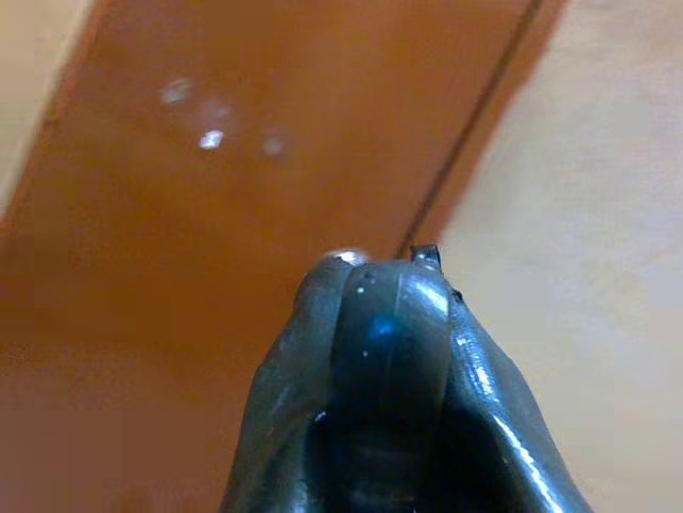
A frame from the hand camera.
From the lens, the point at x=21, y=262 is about 35.6 in away.
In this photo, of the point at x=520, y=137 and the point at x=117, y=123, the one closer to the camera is the point at x=520, y=137.
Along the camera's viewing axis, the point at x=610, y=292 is 18.7 in out.
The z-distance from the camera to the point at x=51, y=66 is 34.9 in.
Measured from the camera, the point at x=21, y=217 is 35.6 in away.
